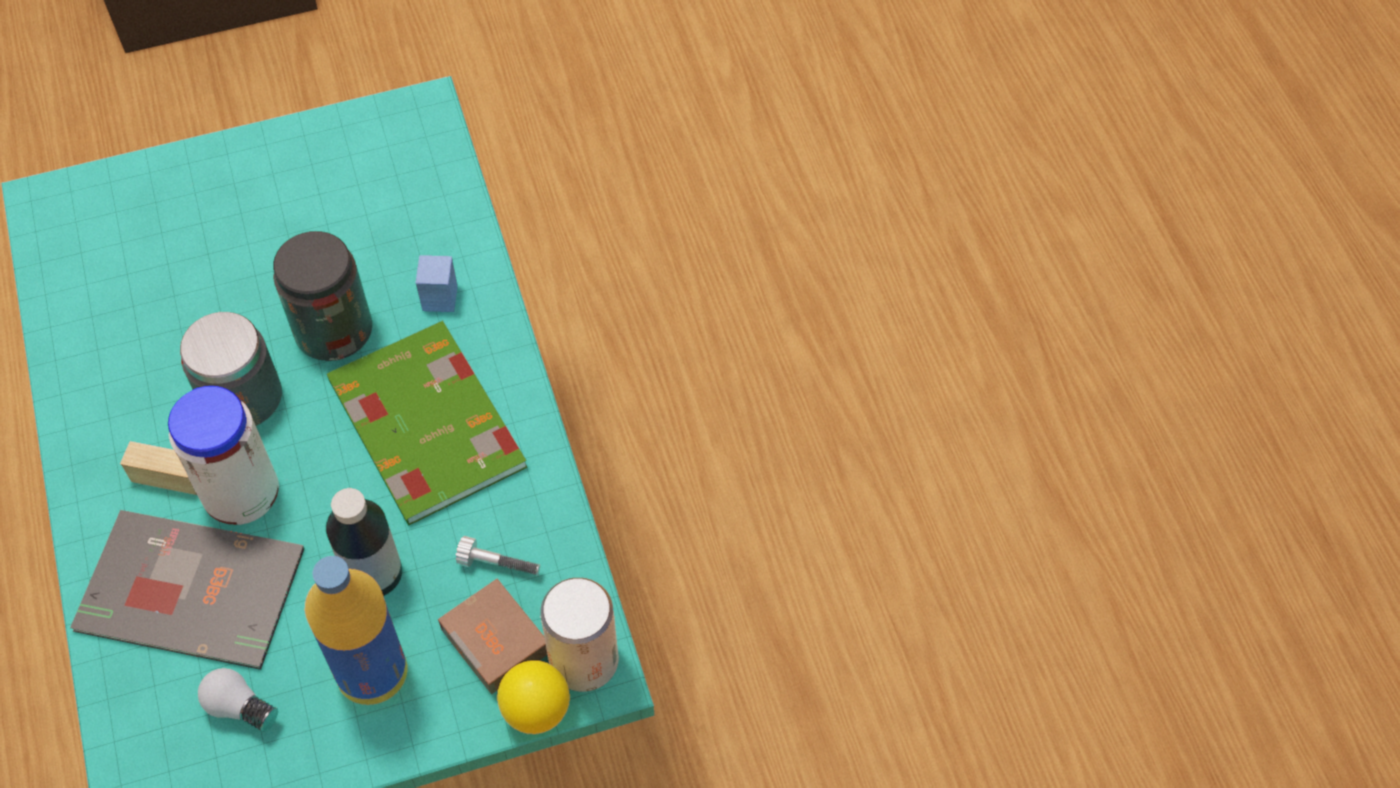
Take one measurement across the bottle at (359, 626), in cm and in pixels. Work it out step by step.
Actual span ≈ 6.5 cm
Opposite edges: (318, 643), (389, 615)
Apparent span = √((389 - 318)² + (643 - 615)²) = 76 px
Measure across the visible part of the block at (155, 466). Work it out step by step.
Actual span ≈ 6.7 cm
Opposite edges: (122, 460), (185, 472)
Apparent span = √((185 - 122)² + (472 - 460)²) = 64 px
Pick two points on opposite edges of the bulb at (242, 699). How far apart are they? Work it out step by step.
Actual span ≈ 7.4 cm
Opposite edges: (200, 685), (277, 711)
Apparent span = √((277 - 200)² + (711 - 685)²) = 81 px
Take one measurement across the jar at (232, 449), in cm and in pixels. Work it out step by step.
Actual span ≈ 7.6 cm
Opposite edges: (186, 473), (259, 437)
Apparent span = √((259 - 186)² + (473 - 437)²) = 81 px
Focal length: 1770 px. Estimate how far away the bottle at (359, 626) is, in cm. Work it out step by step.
Distance = focal length · actual span / apparent span = 1770 · 6.5 / 76 = 151.4 cm
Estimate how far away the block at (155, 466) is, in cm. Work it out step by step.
Distance = focal length · actual span / apparent span = 1770 · 6.7 / 64 = 185.3 cm
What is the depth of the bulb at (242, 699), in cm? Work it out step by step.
Distance = focal length · actual span / apparent span = 1770 · 7.4 / 81 = 161.7 cm
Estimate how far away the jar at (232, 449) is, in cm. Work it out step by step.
Distance = focal length · actual span / apparent span = 1770 · 7.6 / 81 = 166.1 cm
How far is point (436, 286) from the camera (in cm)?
187.0
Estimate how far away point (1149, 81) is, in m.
2.93
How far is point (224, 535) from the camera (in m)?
1.76
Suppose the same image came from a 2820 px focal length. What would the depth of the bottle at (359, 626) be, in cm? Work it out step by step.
Distance = focal length · actual span / apparent span = 2820 · 6.5 / 76 = 241.2 cm
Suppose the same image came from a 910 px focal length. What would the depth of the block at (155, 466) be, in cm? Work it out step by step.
Distance = focal length · actual span / apparent span = 910 · 6.7 / 64 = 95.3 cm
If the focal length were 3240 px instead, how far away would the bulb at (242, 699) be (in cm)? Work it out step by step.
Distance = focal length · actual span / apparent span = 3240 · 7.4 / 81 = 296.0 cm
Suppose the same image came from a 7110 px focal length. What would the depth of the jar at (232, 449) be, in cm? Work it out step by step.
Distance = focal length · actual span / apparent span = 7110 · 7.6 / 81 = 667.1 cm
